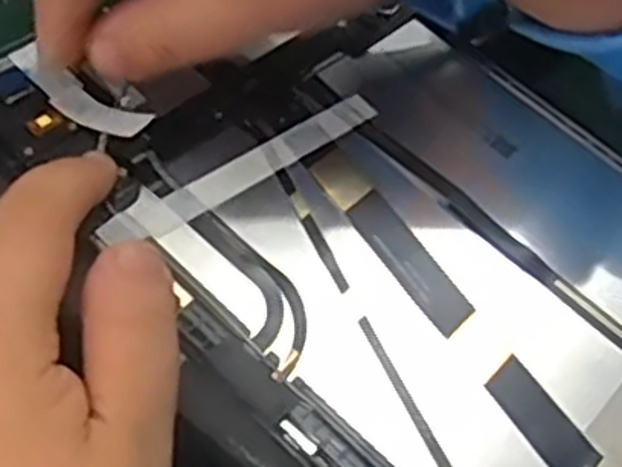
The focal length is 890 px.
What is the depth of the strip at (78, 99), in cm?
25.1
